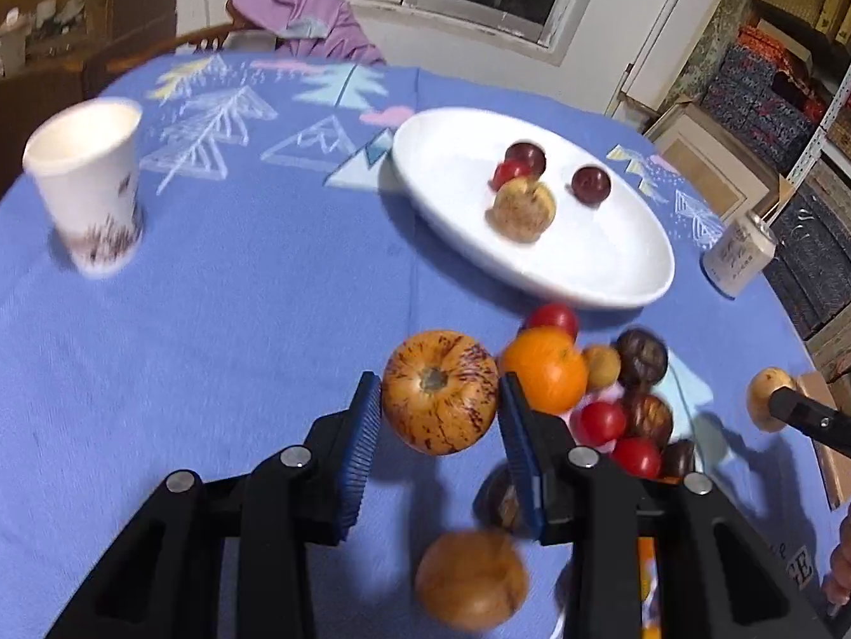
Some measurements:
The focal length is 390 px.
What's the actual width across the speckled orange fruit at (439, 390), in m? Approximately 0.034 meters.
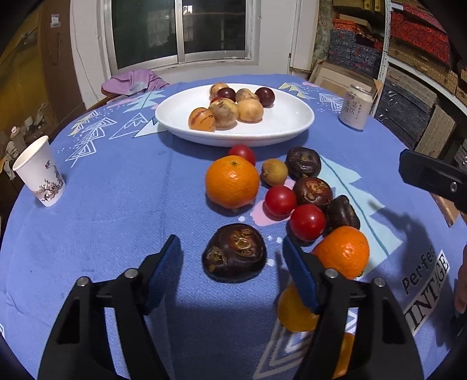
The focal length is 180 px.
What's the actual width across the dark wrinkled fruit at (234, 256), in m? Approximately 0.043 meters.
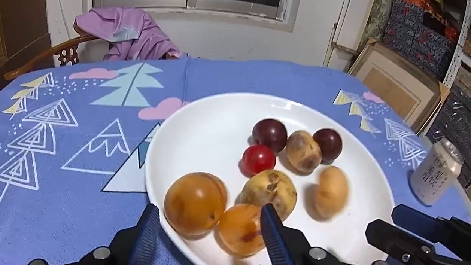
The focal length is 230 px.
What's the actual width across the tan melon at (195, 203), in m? Approximately 0.039 meters.
